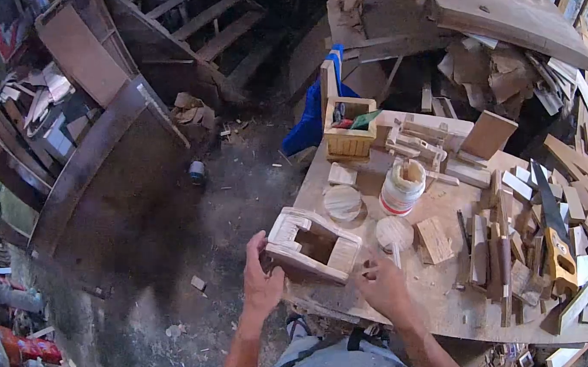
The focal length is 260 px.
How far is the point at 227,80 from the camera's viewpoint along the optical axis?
1869 mm

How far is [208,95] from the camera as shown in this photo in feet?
5.814

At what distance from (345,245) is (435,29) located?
0.820m

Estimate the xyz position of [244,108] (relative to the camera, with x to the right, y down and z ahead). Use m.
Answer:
(-0.389, -0.566, 1.947)

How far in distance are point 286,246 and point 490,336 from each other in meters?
0.483

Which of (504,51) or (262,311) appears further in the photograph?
(504,51)

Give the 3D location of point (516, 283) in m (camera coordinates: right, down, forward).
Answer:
(0.458, 0.222, 0.379)

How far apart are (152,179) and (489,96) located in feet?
6.047

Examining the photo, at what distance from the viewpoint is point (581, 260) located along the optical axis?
31.3cm

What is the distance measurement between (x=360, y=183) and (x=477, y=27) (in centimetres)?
69.6

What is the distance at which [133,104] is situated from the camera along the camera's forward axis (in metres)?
1.340

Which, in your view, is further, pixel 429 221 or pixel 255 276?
pixel 429 221

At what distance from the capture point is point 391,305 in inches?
14.49

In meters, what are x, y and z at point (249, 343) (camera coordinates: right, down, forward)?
(-0.086, 0.268, 0.385)

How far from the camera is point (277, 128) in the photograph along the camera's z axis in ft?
6.370

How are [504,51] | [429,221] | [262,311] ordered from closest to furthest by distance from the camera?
[262,311], [429,221], [504,51]

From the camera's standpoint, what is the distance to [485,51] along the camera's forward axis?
657 mm

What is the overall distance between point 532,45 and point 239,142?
182.0cm

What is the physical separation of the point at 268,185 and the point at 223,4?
5.852ft

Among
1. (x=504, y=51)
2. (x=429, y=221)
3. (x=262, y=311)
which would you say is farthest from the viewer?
(x=504, y=51)

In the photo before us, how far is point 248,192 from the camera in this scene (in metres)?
1.676

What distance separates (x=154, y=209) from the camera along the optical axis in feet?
5.069

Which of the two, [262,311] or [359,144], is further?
[359,144]
